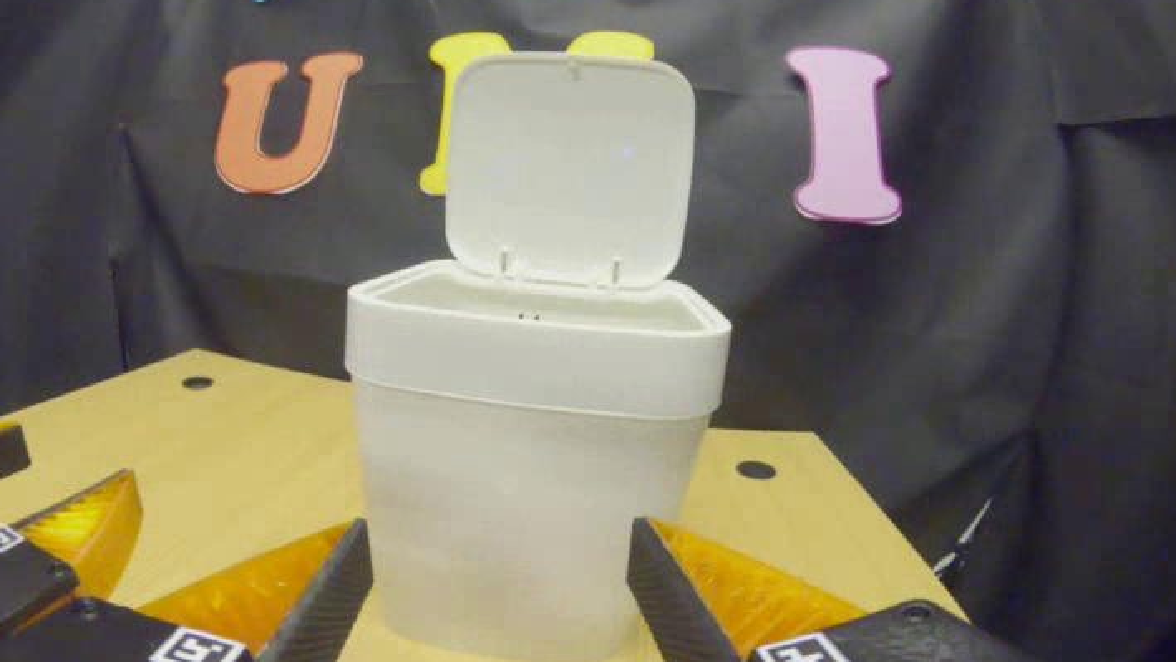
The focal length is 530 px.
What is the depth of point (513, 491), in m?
0.255
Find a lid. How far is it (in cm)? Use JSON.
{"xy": [574, 126], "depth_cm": 38.7}
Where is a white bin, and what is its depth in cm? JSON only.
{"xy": [529, 354], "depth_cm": 23.7}
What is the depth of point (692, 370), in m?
0.229
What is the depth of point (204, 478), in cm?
50.0
